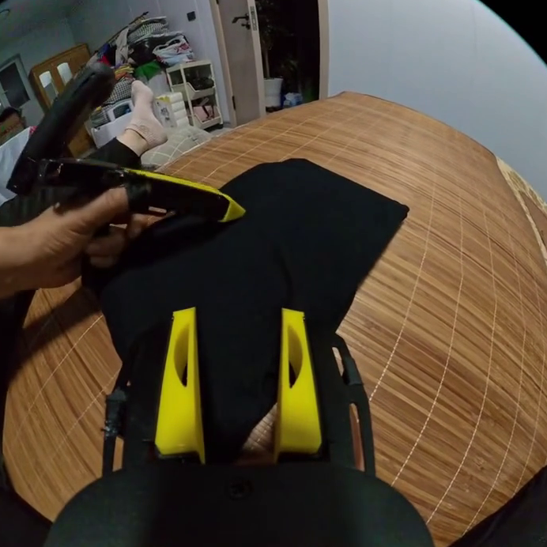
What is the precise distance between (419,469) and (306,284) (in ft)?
0.71

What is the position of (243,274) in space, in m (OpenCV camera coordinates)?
(-0.030, 0.001, 0.221)

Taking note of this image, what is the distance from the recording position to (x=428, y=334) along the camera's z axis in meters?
0.21

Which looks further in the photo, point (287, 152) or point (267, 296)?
point (287, 152)

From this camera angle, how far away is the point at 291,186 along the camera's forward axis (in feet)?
1.04

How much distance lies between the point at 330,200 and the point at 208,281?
8.00 inches

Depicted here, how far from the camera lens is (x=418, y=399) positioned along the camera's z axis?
16.7cm

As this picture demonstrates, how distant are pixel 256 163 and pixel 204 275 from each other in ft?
0.97

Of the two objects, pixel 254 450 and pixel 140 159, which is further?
pixel 140 159

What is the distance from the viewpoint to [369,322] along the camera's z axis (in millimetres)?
217

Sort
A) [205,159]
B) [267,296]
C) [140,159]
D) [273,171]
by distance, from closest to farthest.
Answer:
[267,296] < [273,171] < [205,159] < [140,159]

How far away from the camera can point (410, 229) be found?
31.0cm

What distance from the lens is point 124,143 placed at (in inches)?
21.08

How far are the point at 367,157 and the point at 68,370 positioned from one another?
0.65 meters

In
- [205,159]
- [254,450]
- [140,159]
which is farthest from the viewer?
[140,159]

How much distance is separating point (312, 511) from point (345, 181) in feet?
1.29

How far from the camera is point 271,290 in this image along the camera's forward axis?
0.696ft

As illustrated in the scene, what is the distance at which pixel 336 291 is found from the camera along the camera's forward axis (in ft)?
0.71

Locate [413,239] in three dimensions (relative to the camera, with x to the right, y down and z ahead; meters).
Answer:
(0.205, -0.057, 0.297)

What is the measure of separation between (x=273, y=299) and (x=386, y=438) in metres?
0.17

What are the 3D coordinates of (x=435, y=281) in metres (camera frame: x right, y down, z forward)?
(0.213, 0.000, 0.253)

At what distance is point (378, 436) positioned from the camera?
5.84 inches

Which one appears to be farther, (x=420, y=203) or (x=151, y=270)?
(x=420, y=203)
